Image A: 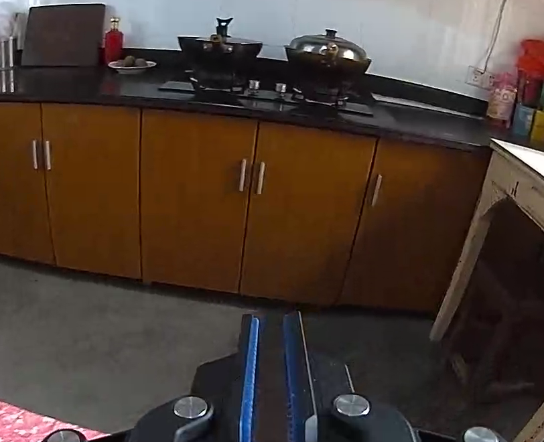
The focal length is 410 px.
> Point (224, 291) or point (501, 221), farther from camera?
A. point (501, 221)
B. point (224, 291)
B
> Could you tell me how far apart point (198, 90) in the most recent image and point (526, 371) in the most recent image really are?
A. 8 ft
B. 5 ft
B
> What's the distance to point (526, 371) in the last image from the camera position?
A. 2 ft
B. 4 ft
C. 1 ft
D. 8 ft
B
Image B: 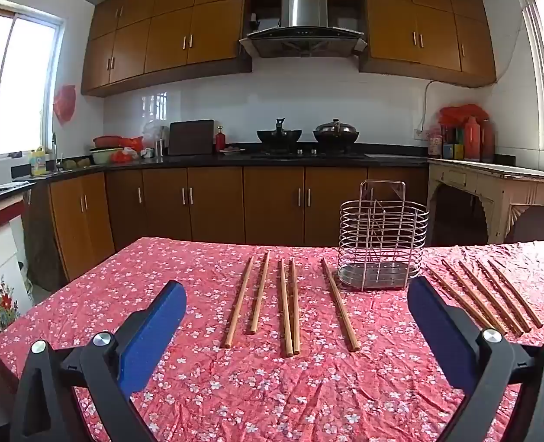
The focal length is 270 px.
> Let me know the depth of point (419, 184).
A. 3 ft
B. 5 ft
B
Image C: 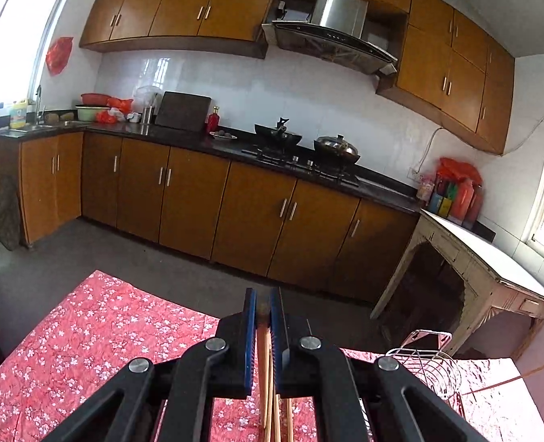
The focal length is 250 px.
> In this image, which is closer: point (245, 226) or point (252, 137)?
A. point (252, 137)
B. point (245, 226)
B
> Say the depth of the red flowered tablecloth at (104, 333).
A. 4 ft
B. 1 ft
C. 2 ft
B
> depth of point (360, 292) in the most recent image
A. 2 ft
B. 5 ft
B
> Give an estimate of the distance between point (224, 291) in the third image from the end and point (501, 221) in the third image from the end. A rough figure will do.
3 ft
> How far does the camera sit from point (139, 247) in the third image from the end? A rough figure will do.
5 ft
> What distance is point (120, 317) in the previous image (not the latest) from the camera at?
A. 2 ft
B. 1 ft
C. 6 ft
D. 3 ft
B
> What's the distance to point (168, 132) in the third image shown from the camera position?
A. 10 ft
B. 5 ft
B
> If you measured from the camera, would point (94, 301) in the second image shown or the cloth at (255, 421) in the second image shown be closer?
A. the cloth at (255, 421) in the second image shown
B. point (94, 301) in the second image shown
A
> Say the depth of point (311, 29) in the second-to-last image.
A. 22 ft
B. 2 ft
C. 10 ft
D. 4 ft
D
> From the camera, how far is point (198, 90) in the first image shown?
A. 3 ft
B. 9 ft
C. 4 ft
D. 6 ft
C
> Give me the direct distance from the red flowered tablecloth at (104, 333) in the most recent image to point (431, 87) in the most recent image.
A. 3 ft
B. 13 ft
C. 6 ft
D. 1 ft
C
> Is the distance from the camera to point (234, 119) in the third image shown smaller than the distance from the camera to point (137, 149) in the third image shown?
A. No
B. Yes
A
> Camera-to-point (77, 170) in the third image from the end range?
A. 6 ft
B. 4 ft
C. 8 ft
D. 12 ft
B
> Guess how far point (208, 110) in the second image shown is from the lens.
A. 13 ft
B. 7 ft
B
